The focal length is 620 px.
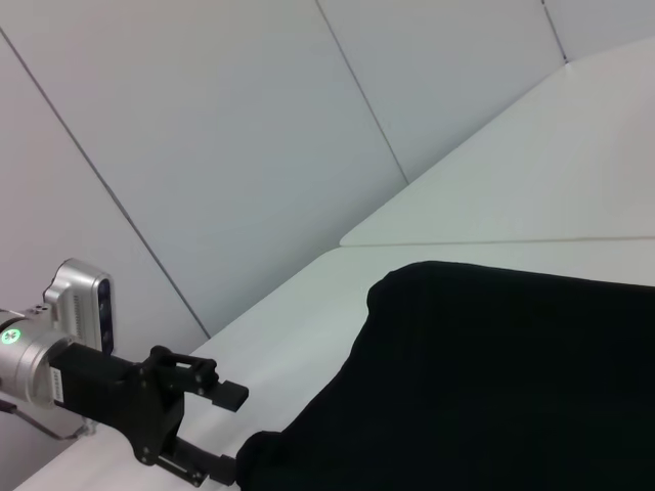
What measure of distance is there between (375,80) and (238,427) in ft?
1.942

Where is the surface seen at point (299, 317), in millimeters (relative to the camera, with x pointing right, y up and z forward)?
(-39, -80, 706)

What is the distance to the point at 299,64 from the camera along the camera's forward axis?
885 mm

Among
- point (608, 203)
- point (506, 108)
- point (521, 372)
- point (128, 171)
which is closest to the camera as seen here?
point (521, 372)

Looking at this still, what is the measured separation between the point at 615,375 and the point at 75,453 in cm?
57.0

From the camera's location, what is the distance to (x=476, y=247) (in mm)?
626

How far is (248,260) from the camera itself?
87.2cm

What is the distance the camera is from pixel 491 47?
1.040 m

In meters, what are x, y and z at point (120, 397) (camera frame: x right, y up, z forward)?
(-0.150, -0.105, 0.439)

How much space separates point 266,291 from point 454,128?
16.36 inches

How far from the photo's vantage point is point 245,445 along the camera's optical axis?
47.7cm

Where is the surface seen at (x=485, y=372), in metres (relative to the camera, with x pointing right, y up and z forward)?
(0.102, -0.084, 0.416)

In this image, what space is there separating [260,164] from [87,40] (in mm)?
262

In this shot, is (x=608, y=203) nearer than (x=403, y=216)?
Yes

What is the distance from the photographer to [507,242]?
1.956 ft

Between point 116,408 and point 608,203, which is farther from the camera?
point 608,203

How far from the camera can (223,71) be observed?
0.836 metres

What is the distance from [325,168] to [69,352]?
1.737 feet

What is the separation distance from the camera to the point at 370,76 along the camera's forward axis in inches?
37.02

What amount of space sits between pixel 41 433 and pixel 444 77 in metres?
0.771

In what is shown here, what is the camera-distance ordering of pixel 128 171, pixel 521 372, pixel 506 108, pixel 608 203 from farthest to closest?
pixel 506 108, pixel 128 171, pixel 608 203, pixel 521 372

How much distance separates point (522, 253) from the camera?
0.562 meters

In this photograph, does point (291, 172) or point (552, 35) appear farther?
point (552, 35)
